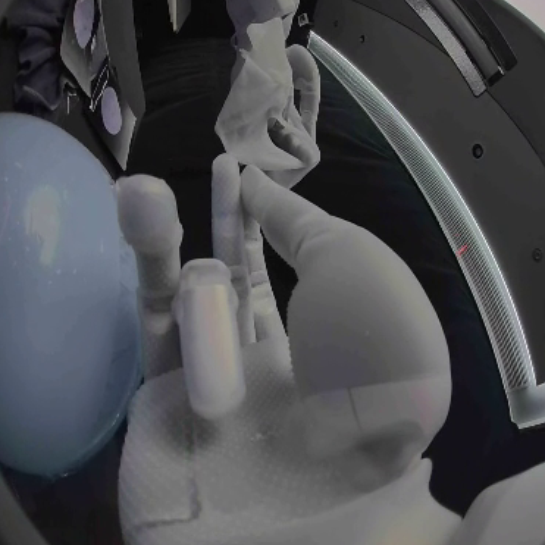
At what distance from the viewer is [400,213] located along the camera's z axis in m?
1.003

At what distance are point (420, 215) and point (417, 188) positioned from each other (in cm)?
23.2

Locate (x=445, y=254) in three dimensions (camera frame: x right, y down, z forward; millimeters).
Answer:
(1118, -65, 971)

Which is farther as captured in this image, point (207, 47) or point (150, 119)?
point (207, 47)

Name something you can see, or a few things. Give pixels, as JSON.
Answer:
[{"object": "balloon", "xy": [33, 294]}, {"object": "mask", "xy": [260, 116]}]

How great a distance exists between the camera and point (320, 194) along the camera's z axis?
91.2 centimetres

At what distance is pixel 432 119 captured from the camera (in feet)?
2.957

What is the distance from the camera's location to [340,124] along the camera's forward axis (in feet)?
3.990

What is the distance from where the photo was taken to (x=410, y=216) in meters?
1.018

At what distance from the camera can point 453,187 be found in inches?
35.13

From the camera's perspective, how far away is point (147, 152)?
79.5cm

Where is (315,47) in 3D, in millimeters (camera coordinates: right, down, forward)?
(491, -2260, 1794)

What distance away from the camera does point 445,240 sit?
40.07 inches

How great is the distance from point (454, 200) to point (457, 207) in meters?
0.044

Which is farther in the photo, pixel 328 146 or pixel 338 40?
pixel 338 40

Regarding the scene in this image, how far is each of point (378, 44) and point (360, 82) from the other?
0.343m

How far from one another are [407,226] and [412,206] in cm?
19.5

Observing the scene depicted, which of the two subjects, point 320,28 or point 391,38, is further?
point 320,28
